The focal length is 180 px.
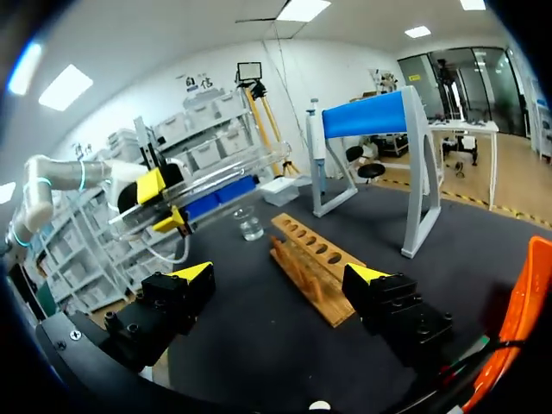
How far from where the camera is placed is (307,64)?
8.102 feet

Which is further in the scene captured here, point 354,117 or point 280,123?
point 280,123

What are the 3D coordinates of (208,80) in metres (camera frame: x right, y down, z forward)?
(-0.978, -1.654, 1.952)

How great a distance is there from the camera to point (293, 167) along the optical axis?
7.246ft

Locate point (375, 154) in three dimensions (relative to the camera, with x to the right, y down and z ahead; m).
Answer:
(1.632, -0.794, 2.726)

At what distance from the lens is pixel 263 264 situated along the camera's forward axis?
401 millimetres

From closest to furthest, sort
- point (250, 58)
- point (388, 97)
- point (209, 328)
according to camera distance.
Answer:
point (388, 97), point (209, 328), point (250, 58)

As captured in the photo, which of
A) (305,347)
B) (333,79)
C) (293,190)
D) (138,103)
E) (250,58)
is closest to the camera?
(305,347)

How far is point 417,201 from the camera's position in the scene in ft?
0.726

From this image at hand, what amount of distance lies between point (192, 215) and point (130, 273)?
1.245 m

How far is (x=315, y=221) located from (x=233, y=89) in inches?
94.82

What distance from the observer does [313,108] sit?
372 mm

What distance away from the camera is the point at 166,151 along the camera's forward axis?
185.1 cm

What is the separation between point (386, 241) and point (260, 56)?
2.986 metres

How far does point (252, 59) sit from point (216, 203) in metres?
2.187

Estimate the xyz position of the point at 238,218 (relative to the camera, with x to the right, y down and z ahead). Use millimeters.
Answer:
(-112, 47, 485)

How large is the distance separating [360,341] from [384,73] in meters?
5.247

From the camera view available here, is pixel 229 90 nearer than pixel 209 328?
No

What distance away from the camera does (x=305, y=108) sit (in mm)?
2618

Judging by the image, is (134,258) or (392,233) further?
(134,258)

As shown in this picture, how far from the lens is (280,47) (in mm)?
2205

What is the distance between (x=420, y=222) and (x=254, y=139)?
223.9 centimetres

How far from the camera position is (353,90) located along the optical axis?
2.936m
